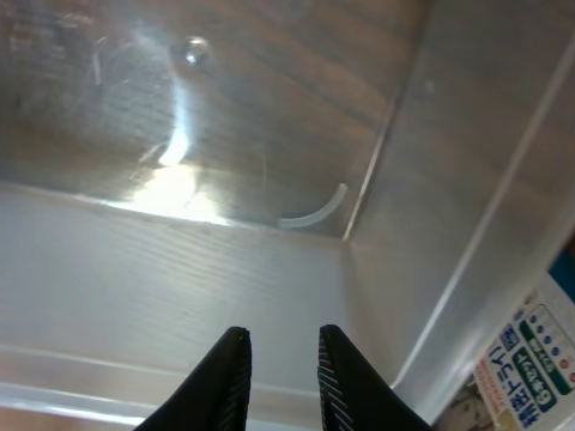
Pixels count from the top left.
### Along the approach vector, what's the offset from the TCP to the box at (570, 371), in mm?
40 mm.

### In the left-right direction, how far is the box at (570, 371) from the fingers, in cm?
Right by 11.4 cm.

